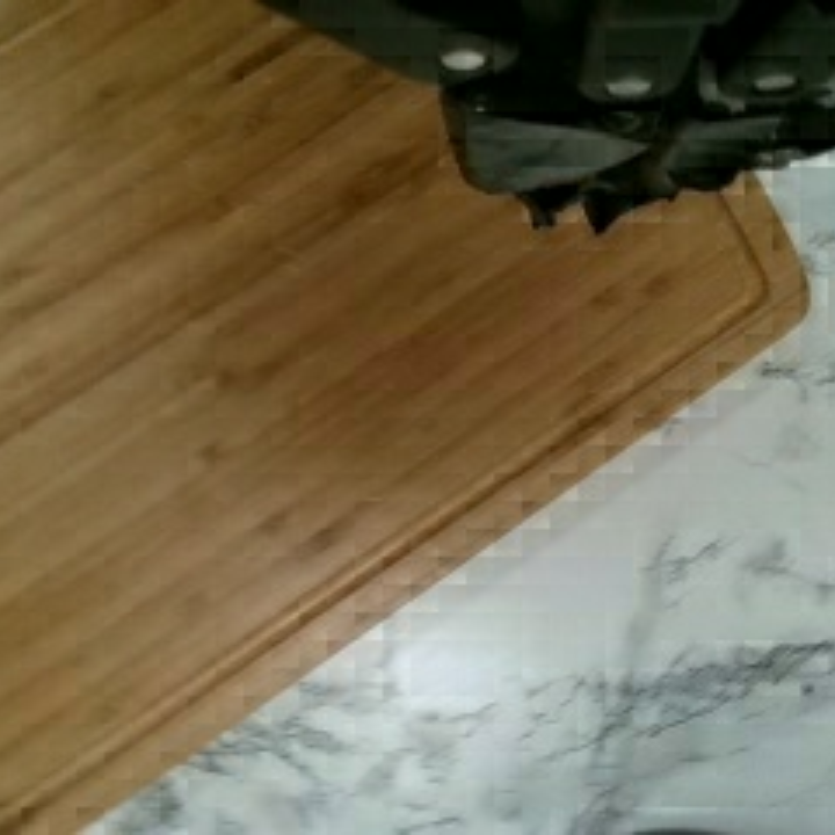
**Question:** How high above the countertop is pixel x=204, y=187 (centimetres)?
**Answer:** 1.5

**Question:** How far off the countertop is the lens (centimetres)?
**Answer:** 41.3

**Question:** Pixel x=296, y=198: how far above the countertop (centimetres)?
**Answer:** 1.6

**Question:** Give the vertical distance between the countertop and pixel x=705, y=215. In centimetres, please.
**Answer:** 1.8

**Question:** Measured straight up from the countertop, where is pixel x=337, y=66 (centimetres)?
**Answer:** 1.6

